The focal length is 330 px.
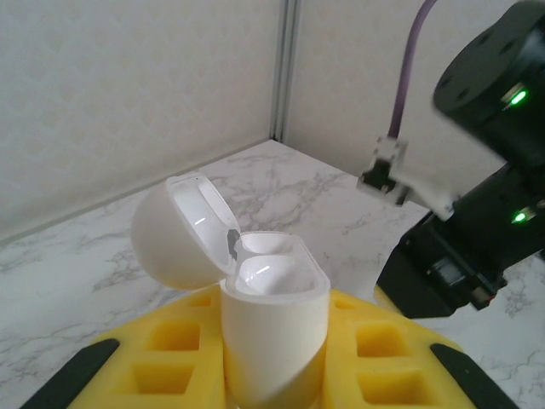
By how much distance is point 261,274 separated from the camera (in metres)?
0.07

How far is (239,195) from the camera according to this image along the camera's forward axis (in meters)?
0.65

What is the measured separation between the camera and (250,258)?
74 mm

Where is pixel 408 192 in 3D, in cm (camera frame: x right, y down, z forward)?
(10.4, -0.8, 25.0)

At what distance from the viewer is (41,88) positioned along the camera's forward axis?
464mm

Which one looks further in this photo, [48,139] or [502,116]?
[48,139]

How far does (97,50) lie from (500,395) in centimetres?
59.8

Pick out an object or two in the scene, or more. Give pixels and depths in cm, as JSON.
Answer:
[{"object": "white charging case", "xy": [274, 329], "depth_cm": 5.5}]

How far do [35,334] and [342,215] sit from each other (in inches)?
19.36

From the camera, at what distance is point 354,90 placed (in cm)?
75.3

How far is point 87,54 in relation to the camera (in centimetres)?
48.9

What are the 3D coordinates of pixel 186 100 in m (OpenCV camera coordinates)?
(-0.171, -0.207, 0.667)

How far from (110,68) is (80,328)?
1.272 feet

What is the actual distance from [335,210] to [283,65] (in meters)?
0.41

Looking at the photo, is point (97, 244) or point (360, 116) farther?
point (360, 116)

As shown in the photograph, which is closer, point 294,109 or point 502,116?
point 502,116

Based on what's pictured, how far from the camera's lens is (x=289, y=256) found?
0.256ft

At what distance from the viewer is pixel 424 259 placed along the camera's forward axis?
24.1cm
